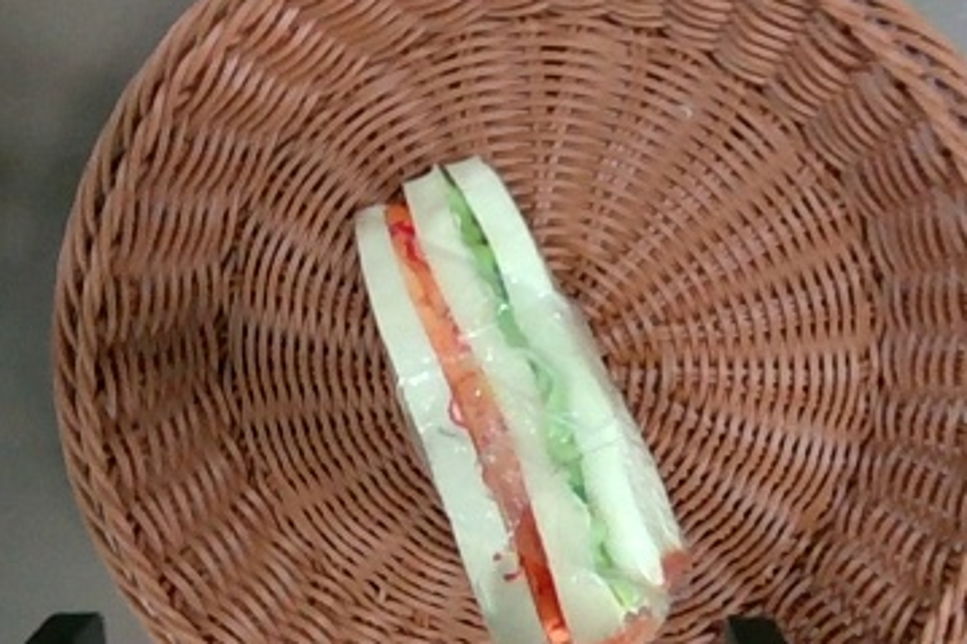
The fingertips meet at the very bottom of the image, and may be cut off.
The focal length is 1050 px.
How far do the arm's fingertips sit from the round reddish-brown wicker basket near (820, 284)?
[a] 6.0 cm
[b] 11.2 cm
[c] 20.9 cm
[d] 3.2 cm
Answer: [c]
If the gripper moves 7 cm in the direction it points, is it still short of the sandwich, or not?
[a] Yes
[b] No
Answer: [a]
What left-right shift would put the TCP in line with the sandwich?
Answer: Right: 1.5 cm
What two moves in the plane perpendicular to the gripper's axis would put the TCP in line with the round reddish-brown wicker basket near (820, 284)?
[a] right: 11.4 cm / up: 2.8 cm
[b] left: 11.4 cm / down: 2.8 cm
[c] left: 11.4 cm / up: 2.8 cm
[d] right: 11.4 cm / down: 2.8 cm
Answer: [a]
